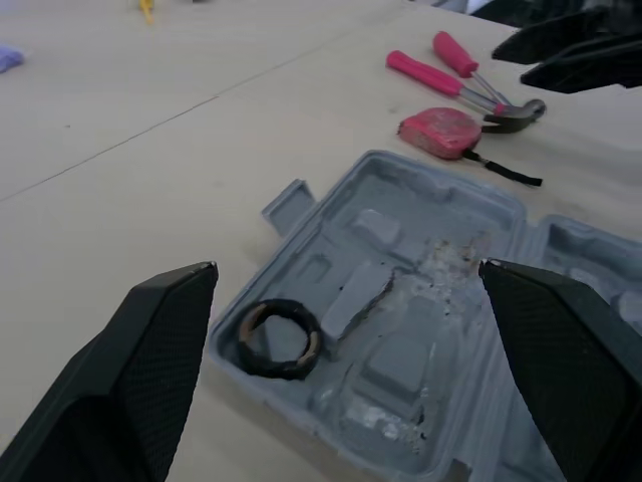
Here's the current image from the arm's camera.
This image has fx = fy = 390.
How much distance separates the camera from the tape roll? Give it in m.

0.189

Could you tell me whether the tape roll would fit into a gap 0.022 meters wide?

No

